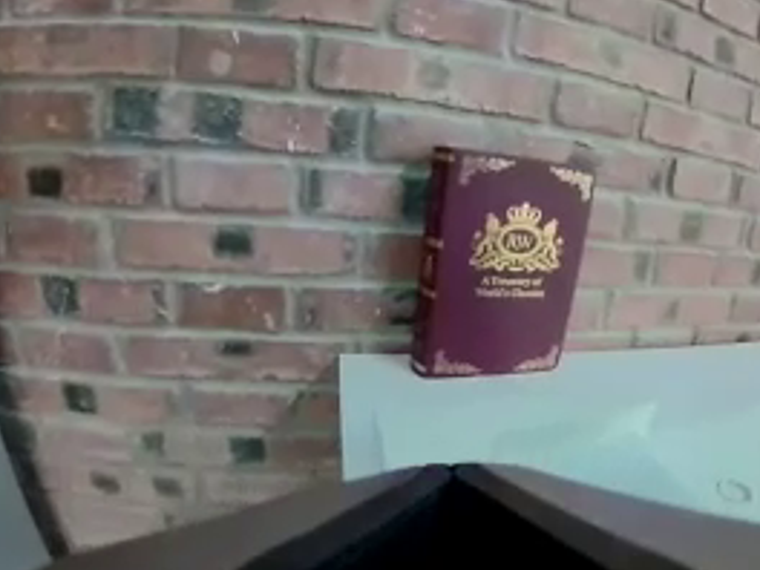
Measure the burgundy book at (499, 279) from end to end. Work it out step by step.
True size ~ 21.1 cm
Edge pixels: (488, 371), (514, 157)
Size in pixels = sqrt((514 - 488)**2 + (371 - 157)**2) = 216 px
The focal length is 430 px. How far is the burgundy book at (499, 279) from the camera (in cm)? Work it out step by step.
Distance = focal length * true size / size in pixels = 430 * 21.1 / 216 = 42.0 cm
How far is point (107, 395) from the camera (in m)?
0.378
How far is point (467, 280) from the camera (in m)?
0.394
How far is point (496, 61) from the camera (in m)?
0.404
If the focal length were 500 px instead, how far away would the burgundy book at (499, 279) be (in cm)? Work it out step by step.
Distance = focal length * true size / size in pixels = 500 * 21.1 / 216 = 48.8 cm
